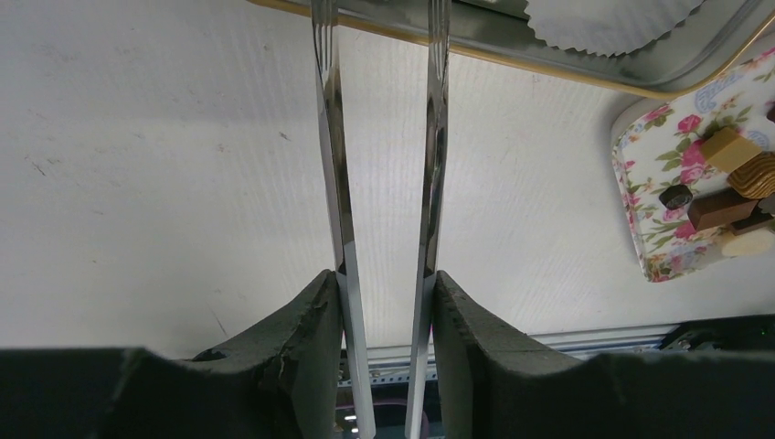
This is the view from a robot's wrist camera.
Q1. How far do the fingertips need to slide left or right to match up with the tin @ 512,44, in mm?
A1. Right by 45 millimetres.

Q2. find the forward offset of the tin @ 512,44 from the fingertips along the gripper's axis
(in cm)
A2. 6.0 centimetres.

